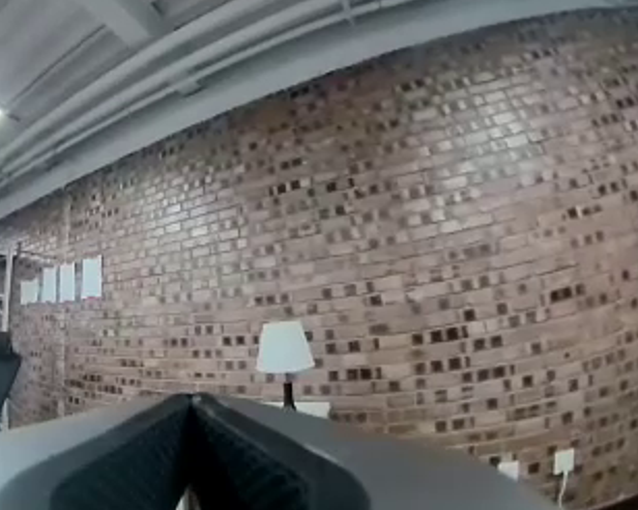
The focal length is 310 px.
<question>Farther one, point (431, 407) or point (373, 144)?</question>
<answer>Point (373, 144), by depth.</answer>
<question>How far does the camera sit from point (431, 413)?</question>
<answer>4.1 feet from the camera.</answer>
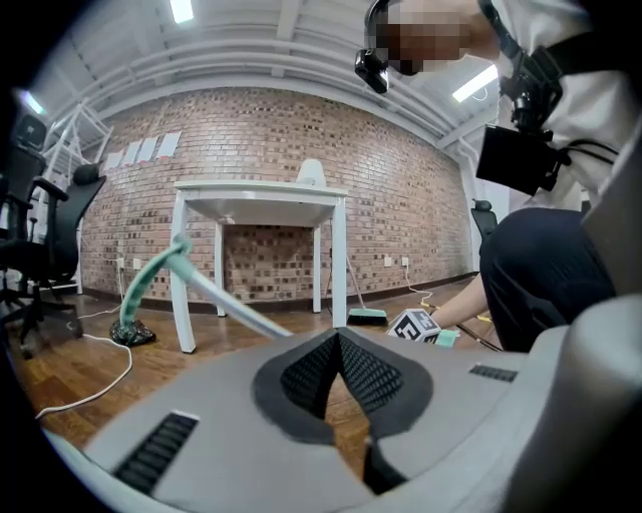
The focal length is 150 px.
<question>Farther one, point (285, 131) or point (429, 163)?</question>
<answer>Point (429, 163), by depth.</answer>
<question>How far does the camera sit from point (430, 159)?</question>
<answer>6.0 feet from the camera.</answer>
